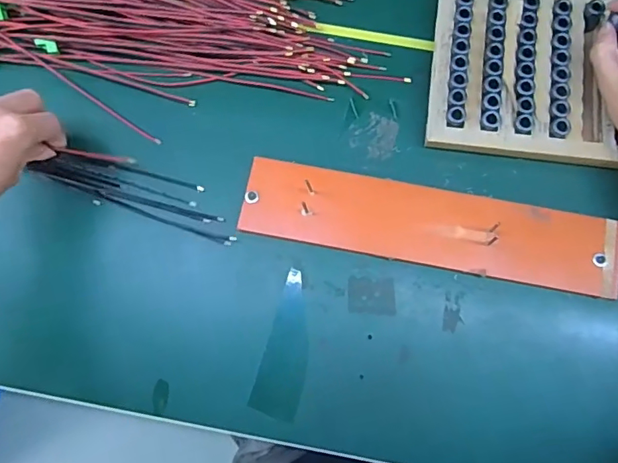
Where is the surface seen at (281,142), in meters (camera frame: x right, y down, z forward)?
(-0.024, -0.086, 0.485)

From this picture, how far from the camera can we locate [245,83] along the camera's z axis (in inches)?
19.47

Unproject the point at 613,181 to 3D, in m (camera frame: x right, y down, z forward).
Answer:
(0.283, -0.047, 0.432)

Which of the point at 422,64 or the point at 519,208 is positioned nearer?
the point at 519,208

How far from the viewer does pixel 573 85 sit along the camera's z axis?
0.433m

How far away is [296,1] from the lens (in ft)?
1.657

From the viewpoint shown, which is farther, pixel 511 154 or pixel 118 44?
pixel 118 44

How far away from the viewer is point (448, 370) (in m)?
0.429

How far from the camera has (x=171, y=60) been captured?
0.507 metres

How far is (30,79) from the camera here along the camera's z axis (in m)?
0.507

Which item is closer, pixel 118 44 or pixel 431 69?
pixel 431 69

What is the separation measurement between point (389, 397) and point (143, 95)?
1.207 ft

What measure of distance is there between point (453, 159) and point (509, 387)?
0.213 m

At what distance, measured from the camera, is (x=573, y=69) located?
0.437 m

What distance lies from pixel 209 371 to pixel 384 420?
0.158 m

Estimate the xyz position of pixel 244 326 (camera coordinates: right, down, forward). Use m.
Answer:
(-0.055, 0.084, 0.456)

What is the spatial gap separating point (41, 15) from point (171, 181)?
0.214 m

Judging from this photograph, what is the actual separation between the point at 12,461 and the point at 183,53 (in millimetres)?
1022

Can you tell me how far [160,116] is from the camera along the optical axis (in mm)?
499

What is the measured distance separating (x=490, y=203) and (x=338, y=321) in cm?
17.4

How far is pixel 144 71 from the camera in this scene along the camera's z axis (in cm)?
50.7
